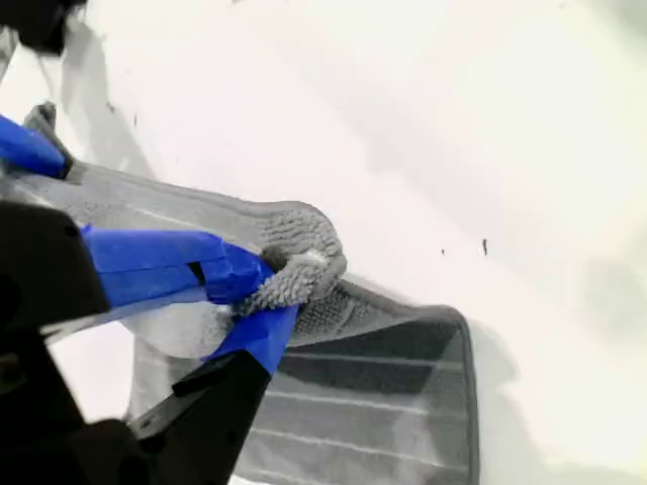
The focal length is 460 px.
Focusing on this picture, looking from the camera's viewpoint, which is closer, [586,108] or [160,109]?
[586,108]

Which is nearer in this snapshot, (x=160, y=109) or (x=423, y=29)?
(x=423, y=29)

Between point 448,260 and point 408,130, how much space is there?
76mm

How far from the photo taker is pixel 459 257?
0.794ft

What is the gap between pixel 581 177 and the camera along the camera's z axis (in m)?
0.213

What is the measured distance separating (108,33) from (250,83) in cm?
17.6

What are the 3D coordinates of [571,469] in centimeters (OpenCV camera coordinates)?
(11.4, 10.6, 21.4)

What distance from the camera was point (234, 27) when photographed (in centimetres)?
33.0

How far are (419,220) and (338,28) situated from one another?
0.433 ft

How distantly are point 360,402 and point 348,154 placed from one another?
14.5 centimetres

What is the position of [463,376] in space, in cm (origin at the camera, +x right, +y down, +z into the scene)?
(7.0, 6.9, 23.4)

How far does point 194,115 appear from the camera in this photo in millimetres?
344

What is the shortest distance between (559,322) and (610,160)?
7.8 centimetres

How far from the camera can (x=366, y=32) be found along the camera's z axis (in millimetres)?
274

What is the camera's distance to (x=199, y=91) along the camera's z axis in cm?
34.2

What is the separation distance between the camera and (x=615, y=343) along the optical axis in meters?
0.205

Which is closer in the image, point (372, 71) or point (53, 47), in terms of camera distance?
point (372, 71)

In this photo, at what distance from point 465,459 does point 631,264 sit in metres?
0.123

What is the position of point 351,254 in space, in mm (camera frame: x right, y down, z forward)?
(15, 7, 275)

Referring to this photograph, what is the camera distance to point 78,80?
0.422 meters

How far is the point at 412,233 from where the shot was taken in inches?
10.04
